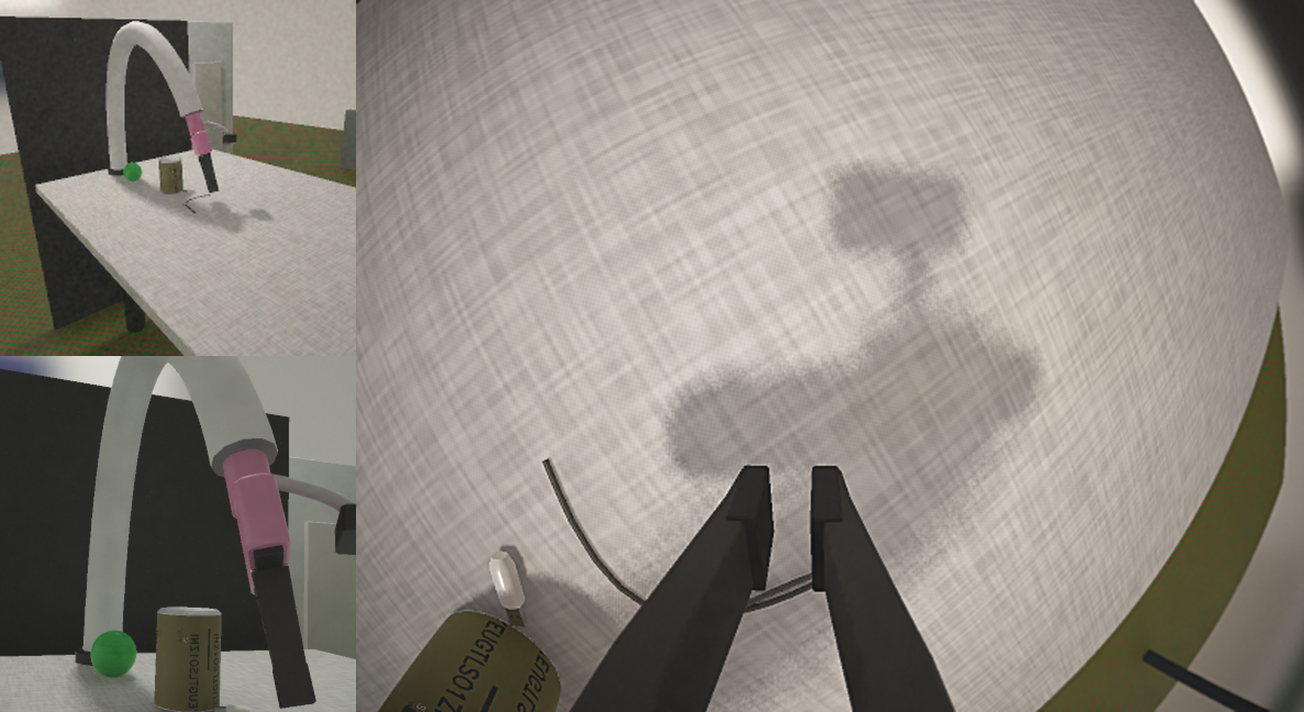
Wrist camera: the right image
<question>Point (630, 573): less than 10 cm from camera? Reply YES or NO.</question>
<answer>NO</answer>
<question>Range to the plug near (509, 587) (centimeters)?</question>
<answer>approximately 12.7 cm</answer>
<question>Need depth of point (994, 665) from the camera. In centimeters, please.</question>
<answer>approximately 22.5 cm</answer>
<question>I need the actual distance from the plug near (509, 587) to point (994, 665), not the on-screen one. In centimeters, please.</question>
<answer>approximately 30.2 cm</answer>
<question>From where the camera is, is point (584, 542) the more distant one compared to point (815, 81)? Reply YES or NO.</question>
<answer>NO</answer>
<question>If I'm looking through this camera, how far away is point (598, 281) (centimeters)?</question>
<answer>approximately 15.2 cm</answer>
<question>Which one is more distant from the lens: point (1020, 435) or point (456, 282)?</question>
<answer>point (1020, 435)</answer>
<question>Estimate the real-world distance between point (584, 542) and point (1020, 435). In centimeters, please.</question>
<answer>approximately 22.9 cm</answer>
